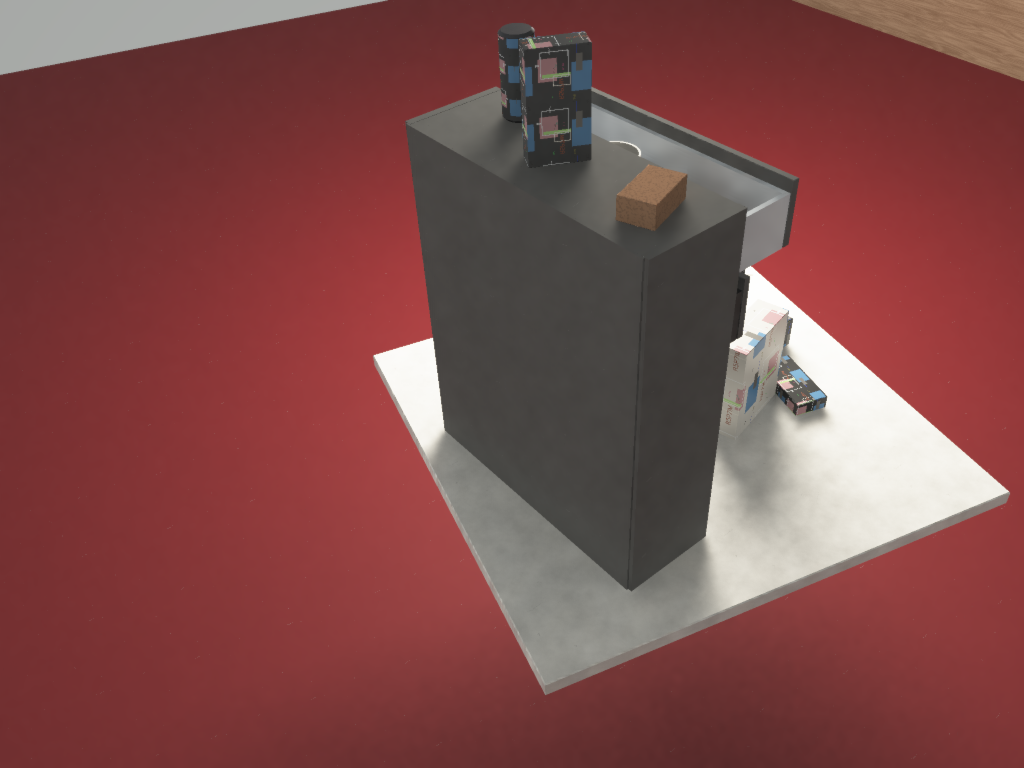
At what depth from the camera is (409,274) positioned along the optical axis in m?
3.599

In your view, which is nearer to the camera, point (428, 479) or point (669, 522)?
point (669, 522)

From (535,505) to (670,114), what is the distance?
3.230m

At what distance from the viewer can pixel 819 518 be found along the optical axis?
167.7cm

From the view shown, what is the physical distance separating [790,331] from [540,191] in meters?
0.915

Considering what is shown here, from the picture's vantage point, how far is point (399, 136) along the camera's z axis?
4.464 metres

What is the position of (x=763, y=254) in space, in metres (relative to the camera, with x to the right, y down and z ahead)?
(0.356, -0.183, 1.367)

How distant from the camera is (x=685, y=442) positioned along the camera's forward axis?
1445mm

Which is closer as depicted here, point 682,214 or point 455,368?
point 682,214

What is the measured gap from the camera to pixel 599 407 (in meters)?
1.393

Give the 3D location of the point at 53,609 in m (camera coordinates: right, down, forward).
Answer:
(-1.187, 0.584, 2.504)

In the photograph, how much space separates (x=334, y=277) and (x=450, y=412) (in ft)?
6.280

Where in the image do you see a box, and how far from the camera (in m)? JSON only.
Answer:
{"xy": [798, 388], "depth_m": 1.890}

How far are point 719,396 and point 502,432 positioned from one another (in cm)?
41.4

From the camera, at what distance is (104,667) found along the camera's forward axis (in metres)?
2.363

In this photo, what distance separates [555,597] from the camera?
5.172ft

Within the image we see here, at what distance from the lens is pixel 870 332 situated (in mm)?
3210

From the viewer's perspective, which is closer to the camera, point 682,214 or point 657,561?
point 682,214
